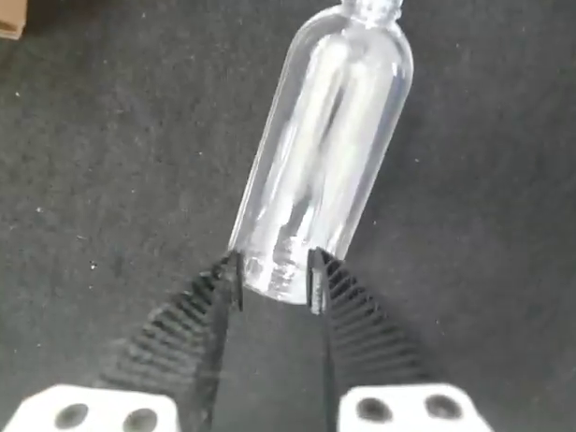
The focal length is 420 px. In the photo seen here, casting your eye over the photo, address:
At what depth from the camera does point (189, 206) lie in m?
0.191

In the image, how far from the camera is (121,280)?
199 mm

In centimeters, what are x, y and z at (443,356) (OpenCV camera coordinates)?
(7.8, 7.1, 21.1)

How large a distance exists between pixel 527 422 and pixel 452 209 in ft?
0.417

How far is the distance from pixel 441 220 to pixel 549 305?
7.1 cm

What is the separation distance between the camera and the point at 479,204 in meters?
0.191

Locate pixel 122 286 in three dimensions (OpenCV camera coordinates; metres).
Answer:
(-0.078, 0.033, 0.200)

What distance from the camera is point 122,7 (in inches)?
6.71

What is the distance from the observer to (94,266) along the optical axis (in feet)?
0.648

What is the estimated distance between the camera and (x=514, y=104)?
0.594 feet

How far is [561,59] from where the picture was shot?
6.93 inches

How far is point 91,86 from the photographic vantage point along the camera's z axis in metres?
0.178

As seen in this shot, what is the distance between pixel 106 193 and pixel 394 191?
12.9cm

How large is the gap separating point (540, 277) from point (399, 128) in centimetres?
10.0

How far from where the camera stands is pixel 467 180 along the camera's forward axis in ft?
0.620

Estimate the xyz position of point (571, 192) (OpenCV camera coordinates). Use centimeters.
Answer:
(12.9, -1.1, 19.0)

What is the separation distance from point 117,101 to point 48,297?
0.099 meters

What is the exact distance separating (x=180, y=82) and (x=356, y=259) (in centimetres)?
11.1
